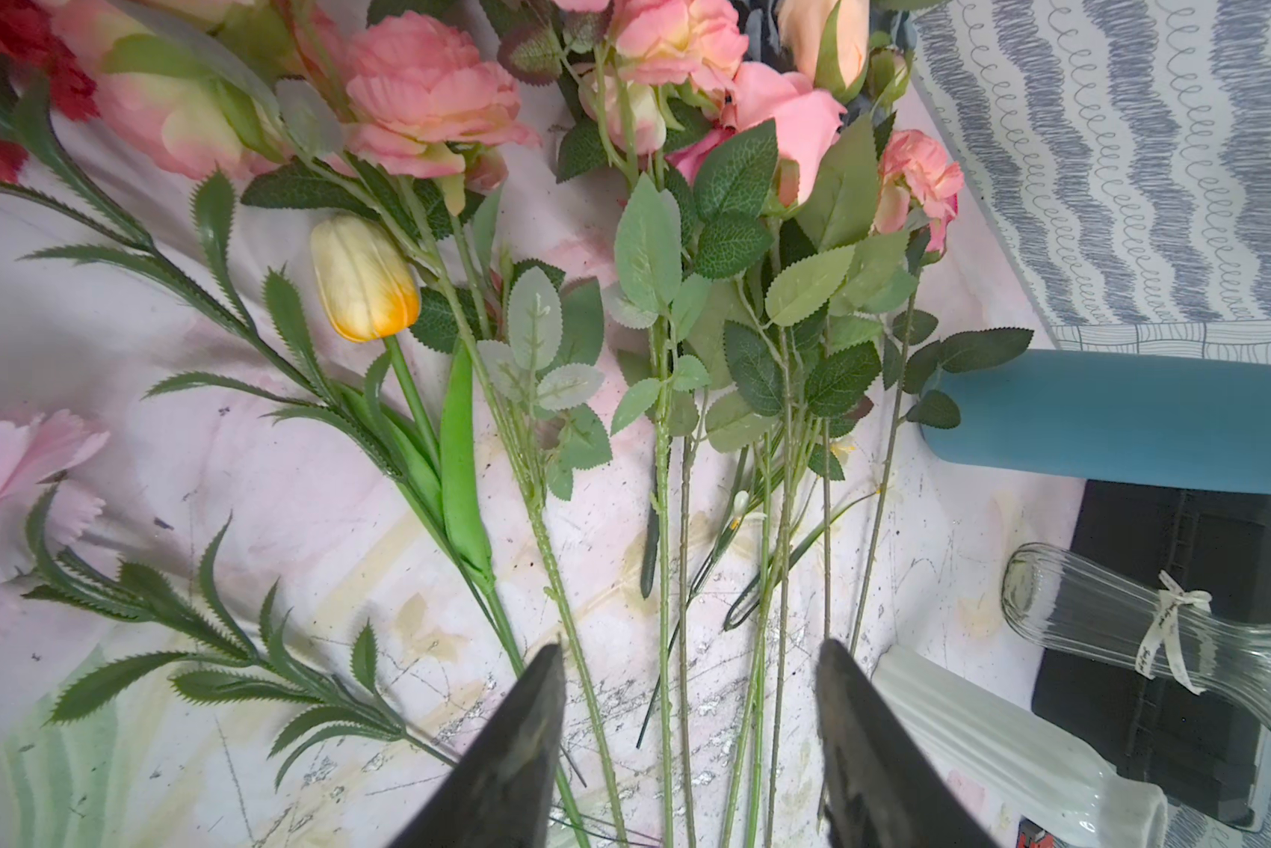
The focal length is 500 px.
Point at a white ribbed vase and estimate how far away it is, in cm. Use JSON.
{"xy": [968, 727], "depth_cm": 36.6}
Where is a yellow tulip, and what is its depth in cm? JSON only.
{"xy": [365, 276], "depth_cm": 18.4}
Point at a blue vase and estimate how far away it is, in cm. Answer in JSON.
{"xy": [1102, 416], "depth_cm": 33.8}
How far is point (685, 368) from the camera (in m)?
0.258
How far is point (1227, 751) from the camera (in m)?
0.497
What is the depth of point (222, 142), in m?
0.160
